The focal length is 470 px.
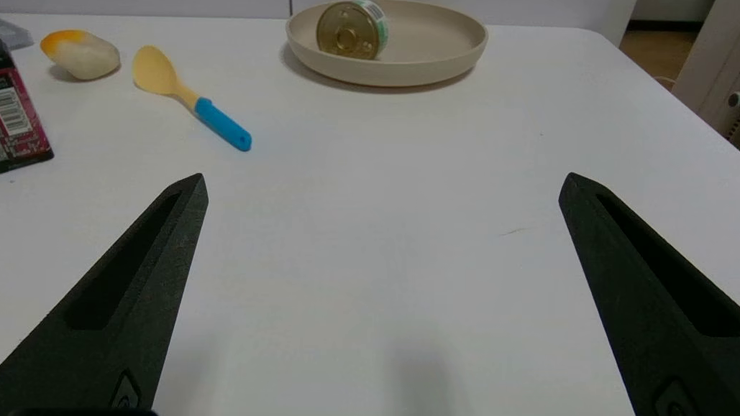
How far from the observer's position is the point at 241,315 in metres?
0.229

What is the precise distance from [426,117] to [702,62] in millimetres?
1822

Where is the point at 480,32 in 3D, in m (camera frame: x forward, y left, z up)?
(0.511, -0.118, 0.188)

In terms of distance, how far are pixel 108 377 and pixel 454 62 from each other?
16.81 inches

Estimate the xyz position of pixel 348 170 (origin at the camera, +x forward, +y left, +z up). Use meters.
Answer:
(0.335, 0.016, 0.027)

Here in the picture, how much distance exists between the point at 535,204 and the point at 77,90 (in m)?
0.403

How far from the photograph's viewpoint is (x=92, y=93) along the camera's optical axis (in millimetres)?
408

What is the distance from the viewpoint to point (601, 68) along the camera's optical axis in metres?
0.521

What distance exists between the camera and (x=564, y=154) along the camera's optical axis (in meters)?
0.371

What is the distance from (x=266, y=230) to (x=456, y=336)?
0.125 m

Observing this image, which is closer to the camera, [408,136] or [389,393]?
[389,393]

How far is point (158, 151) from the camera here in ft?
1.109

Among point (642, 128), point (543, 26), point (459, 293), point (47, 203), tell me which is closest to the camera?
point (459, 293)

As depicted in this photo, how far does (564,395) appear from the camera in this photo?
20.7 cm

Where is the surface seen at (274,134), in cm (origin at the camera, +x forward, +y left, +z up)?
(36.9, 7.6, 5.8)

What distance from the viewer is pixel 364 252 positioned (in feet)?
0.885

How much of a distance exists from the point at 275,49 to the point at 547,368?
1.409 feet

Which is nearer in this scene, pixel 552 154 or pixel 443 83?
pixel 552 154

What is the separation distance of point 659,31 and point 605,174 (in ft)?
12.273

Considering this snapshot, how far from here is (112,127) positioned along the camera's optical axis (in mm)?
362

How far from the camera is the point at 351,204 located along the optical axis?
305mm

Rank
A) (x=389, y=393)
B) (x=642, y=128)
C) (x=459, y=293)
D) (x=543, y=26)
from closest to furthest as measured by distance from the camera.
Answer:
(x=389, y=393)
(x=459, y=293)
(x=642, y=128)
(x=543, y=26)

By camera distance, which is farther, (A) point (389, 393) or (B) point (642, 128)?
(B) point (642, 128)
